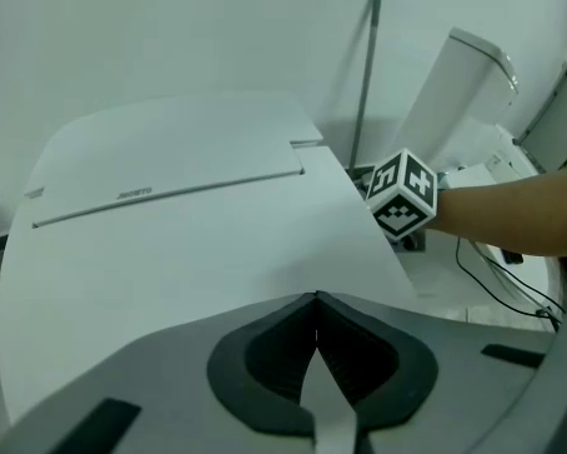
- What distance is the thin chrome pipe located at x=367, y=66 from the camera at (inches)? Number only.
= 14.9
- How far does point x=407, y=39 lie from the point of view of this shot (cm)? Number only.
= 33.9
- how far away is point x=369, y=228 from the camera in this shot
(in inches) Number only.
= 6.9
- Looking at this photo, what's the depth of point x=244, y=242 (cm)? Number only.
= 15.6
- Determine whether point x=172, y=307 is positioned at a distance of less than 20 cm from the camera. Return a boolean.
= True
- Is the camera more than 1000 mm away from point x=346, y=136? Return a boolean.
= False
